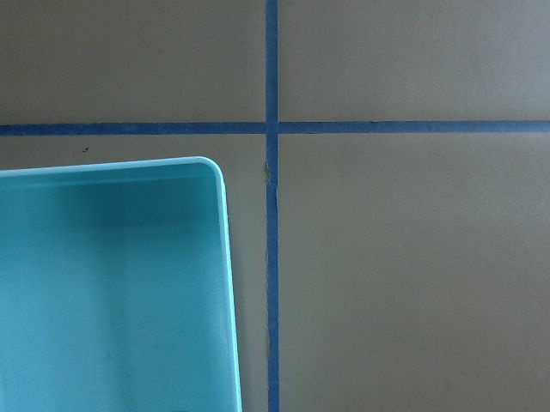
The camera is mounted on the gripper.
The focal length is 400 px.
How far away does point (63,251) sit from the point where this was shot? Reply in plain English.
Depth: 348 millimetres.
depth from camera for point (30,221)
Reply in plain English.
I'd estimate 346 millimetres.
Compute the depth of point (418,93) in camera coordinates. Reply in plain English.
About 351 millimetres.
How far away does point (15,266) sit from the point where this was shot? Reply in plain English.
It's 348 millimetres away.
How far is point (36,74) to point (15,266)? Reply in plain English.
Estimated: 168 millimetres.
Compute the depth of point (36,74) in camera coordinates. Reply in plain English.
The depth is 340 millimetres.
